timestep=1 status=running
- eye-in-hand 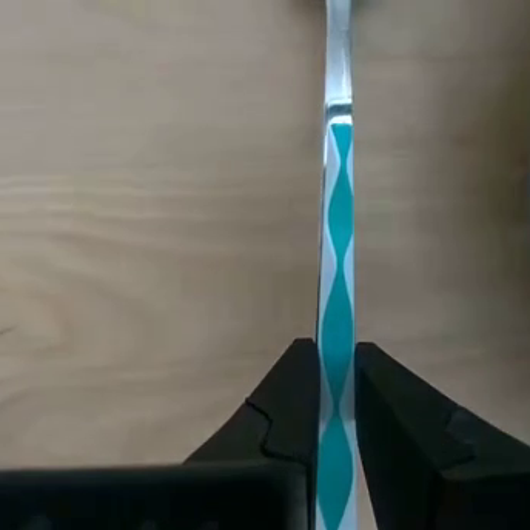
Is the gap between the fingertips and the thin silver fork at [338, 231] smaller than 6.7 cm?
yes

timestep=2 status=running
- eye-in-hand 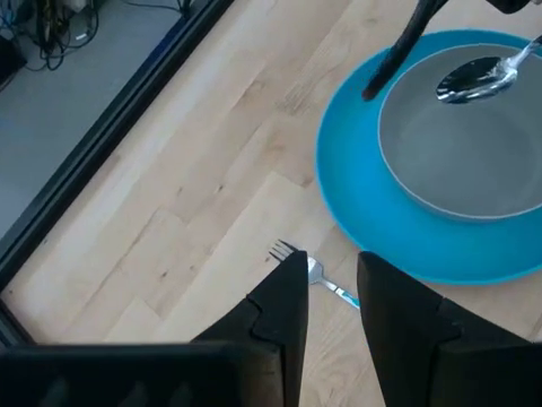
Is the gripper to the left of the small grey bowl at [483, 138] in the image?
yes

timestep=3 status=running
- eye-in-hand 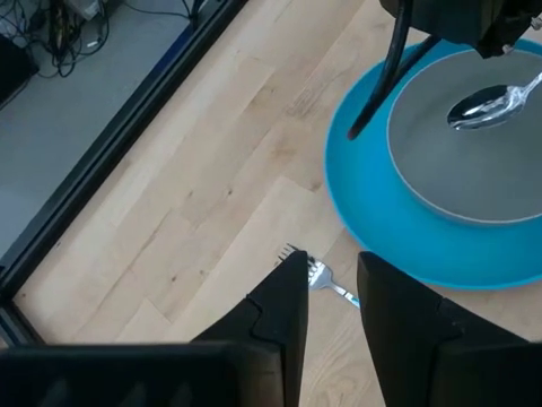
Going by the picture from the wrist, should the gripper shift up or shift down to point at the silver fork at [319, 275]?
down

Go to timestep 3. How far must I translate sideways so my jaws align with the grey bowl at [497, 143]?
right: 17.1 cm

